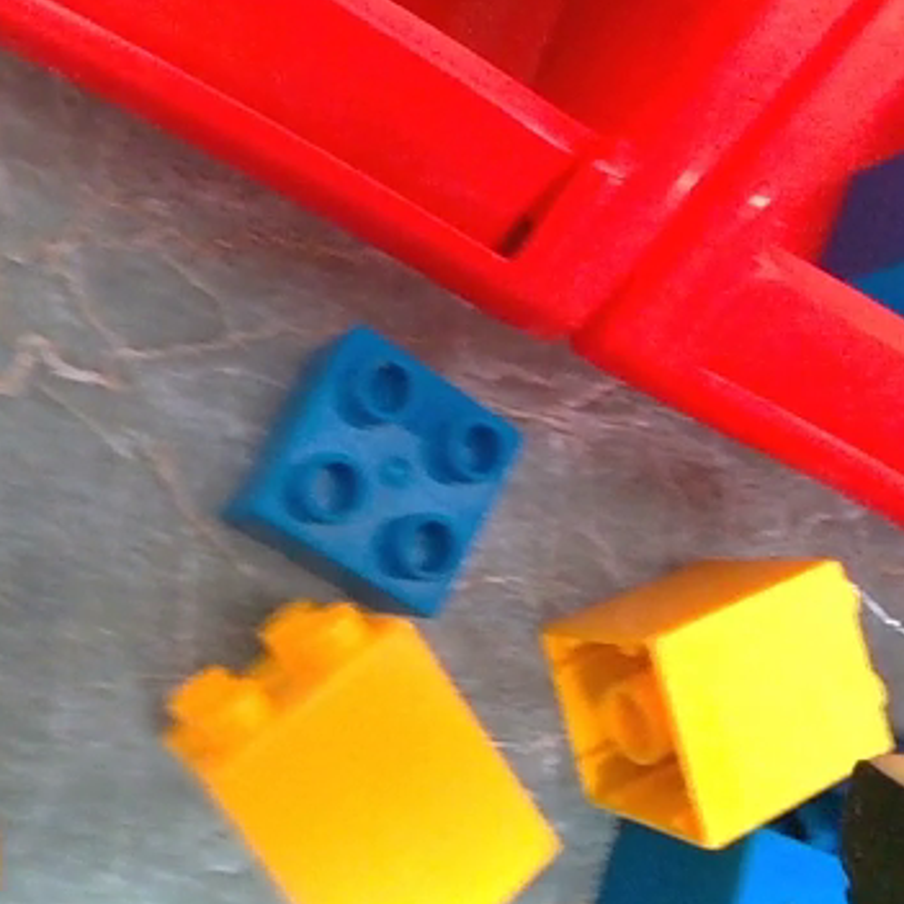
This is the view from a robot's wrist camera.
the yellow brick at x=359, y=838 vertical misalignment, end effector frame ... Down 2.6 cm.
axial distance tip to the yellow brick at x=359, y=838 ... 2.1 cm.
